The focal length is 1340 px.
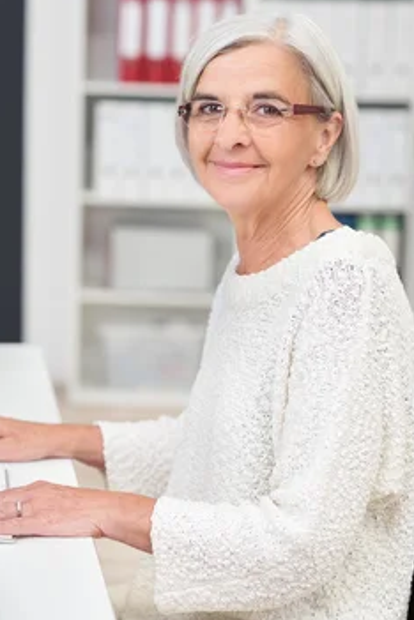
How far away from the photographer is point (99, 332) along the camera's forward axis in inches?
205

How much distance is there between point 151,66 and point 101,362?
1.16m

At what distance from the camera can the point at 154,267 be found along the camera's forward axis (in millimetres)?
5077

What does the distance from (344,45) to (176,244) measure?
0.97 meters

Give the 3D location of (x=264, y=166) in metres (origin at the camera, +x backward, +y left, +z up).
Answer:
(-1.58, -0.07, 0.17)

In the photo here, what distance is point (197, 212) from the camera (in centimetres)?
534

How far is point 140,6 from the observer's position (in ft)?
16.0

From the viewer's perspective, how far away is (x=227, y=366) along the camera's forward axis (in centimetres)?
160

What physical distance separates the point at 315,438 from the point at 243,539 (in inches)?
5.0

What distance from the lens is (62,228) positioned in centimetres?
534

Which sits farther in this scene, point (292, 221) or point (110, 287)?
point (110, 287)

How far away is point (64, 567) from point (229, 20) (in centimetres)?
66

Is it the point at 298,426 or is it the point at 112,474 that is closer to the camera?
the point at 298,426

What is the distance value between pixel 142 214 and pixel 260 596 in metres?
4.03

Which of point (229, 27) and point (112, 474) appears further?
point (112, 474)

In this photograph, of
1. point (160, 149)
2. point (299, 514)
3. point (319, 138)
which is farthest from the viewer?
point (160, 149)

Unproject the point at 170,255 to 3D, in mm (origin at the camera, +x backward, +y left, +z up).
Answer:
(-5066, 137, 207)

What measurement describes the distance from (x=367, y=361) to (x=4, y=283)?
13.5 feet

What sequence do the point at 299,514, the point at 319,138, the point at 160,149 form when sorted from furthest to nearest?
the point at 160,149 > the point at 319,138 > the point at 299,514

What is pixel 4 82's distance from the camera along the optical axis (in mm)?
5250

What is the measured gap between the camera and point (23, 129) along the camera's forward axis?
208 inches

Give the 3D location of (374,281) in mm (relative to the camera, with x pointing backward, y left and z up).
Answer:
(-1432, -179, 30)

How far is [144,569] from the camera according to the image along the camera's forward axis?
1732mm
